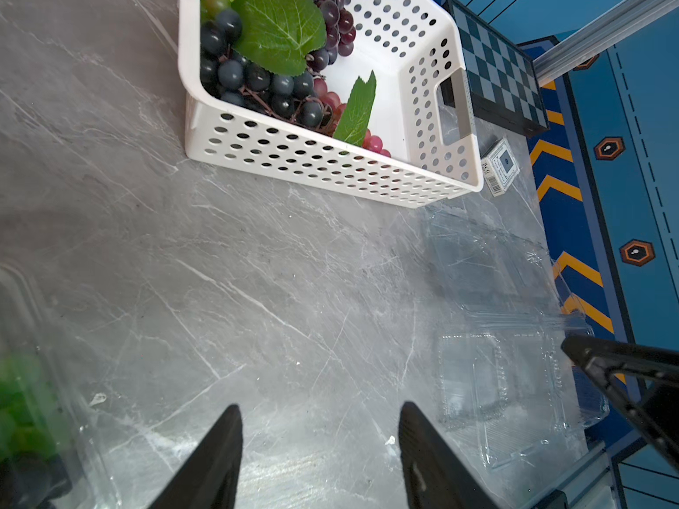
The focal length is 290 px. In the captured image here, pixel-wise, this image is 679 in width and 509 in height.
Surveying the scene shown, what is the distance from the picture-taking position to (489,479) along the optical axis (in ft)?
1.19

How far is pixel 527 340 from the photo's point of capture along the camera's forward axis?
479mm

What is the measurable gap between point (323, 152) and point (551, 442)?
1.748ft

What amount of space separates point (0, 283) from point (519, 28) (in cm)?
83.9

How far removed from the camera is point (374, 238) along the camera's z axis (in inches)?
12.89

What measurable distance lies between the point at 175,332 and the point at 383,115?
0.33 metres

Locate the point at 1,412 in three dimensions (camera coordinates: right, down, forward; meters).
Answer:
(-0.177, 0.078, 0.143)

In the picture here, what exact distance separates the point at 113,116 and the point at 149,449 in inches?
8.31

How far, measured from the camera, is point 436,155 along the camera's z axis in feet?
1.17

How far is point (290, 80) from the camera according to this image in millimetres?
216

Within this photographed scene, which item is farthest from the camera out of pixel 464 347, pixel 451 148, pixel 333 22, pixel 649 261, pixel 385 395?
pixel 649 261

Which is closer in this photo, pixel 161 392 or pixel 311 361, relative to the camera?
pixel 161 392

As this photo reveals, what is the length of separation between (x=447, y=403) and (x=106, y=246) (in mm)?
360

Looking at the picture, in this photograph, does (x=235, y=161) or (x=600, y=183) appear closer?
(x=235, y=161)

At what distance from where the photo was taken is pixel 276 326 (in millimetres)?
242

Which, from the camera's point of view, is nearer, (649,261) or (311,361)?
(311,361)

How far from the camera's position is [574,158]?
2.102 feet

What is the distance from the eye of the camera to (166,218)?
0.681ft

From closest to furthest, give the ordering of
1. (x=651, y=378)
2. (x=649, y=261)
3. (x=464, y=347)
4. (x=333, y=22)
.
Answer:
(x=651, y=378)
(x=333, y=22)
(x=464, y=347)
(x=649, y=261)

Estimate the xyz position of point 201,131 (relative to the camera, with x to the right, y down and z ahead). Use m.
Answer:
(-0.091, -0.075, 0.188)

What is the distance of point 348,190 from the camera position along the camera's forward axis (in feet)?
0.97

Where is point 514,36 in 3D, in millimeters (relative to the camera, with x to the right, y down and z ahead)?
(360, -421, 626)

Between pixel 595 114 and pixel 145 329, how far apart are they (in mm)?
833
